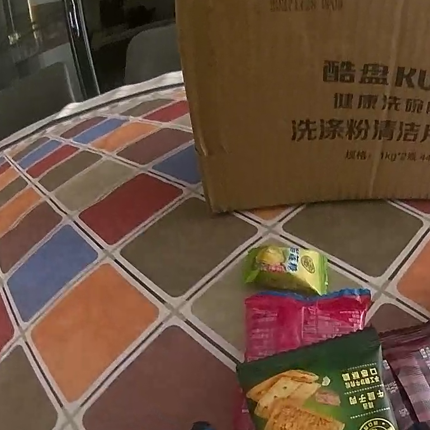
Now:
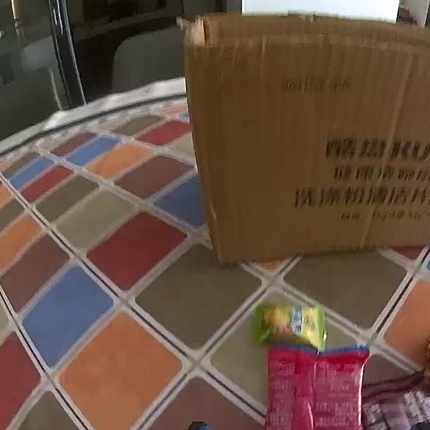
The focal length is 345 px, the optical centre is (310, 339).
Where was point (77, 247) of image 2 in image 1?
[71, 210]
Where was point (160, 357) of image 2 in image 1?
[137, 306]
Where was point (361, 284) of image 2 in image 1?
[370, 232]
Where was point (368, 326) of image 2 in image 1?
[378, 274]
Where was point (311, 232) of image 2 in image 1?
[313, 174]
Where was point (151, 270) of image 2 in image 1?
[140, 224]
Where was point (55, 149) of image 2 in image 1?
[64, 132]
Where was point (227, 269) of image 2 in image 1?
[220, 218]
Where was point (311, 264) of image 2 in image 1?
[314, 214]
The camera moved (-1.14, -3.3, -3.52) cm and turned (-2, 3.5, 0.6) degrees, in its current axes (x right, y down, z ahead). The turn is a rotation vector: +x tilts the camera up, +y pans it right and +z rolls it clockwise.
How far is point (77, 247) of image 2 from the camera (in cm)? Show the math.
Match in image 1: (71, 210)
Lens distortion: too large to triangulate
Depth by eye: about 23.7 cm
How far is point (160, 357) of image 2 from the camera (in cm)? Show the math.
Match in image 1: (137, 306)
Lens distortion: too large to triangulate
Depth by eye: about 19.2 cm
